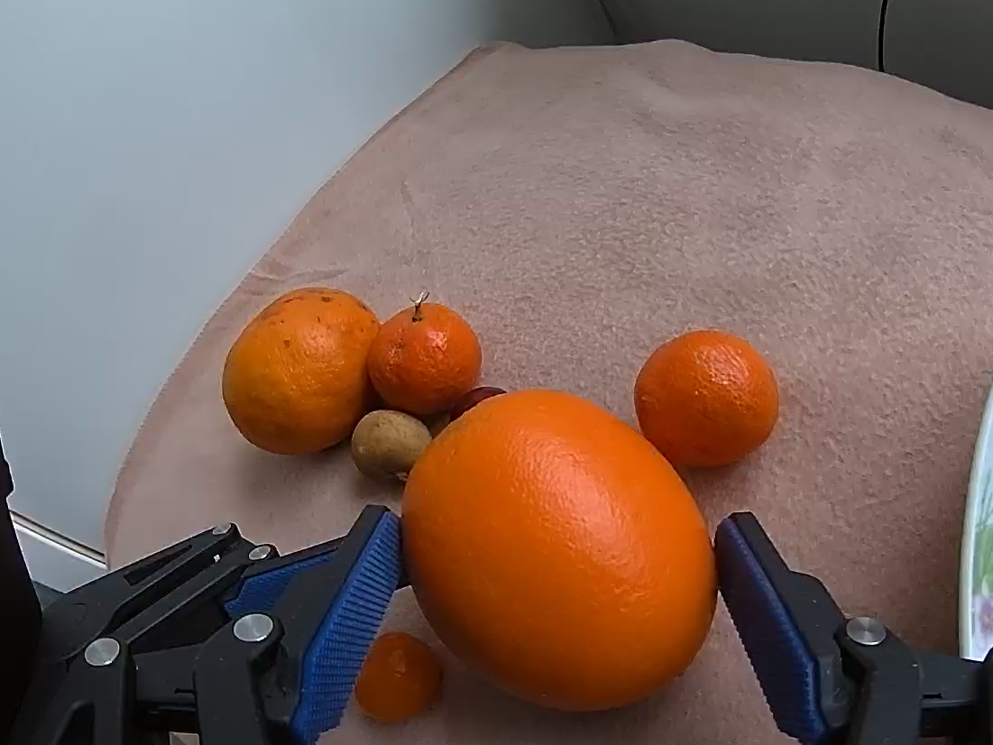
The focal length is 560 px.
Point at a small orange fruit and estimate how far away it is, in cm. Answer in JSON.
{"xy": [707, 393], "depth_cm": 12.7}
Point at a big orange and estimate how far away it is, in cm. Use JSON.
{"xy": [556, 544], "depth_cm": 9.5}
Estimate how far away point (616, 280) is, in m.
0.197
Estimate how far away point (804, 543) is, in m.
0.126
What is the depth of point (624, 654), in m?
0.093
